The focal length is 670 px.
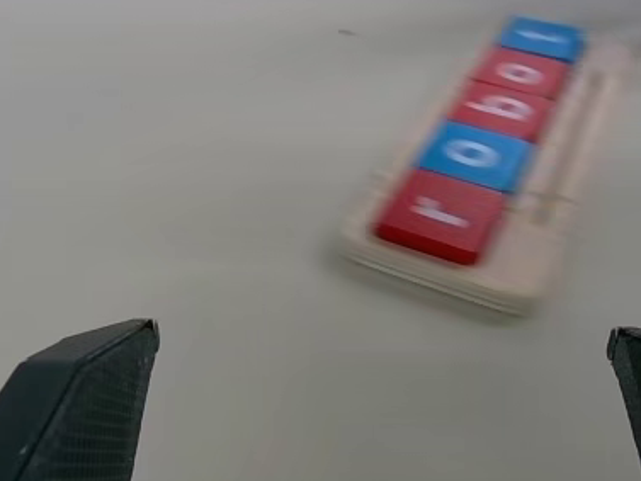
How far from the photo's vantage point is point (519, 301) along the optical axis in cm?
17.3

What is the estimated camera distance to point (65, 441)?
2.64 inches

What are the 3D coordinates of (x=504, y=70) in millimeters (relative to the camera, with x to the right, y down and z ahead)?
(66, -60, 244)

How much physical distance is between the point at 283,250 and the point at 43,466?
133 mm

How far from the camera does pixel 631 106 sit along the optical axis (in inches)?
9.44

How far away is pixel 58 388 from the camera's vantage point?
70 mm

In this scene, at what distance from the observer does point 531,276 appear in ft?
0.58

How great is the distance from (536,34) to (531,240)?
4.35 inches

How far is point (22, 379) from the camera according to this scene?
0.236 feet

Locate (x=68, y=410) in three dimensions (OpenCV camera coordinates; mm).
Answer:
(-26, 18, 69)

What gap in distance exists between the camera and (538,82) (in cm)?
23.9

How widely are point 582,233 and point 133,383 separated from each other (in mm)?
149

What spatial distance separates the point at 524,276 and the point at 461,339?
2.5 centimetres

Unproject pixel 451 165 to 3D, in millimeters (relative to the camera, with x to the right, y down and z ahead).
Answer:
(40, -22, 205)

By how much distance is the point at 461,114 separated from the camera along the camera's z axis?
225mm

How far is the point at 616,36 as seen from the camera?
0.27 metres
